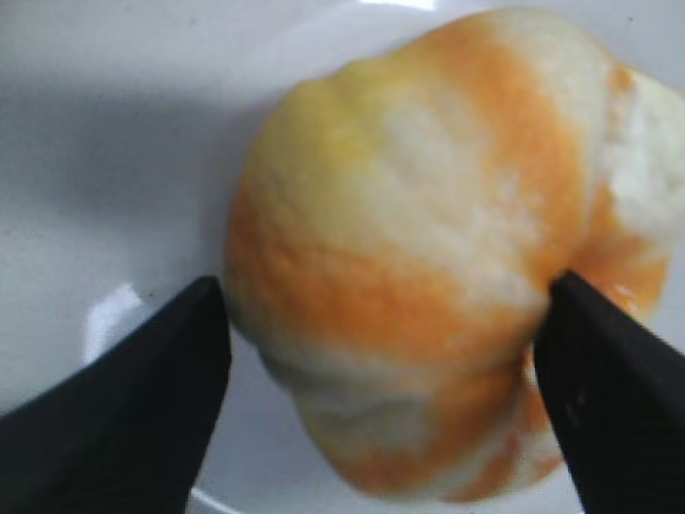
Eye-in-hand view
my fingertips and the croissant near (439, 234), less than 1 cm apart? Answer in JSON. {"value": false}
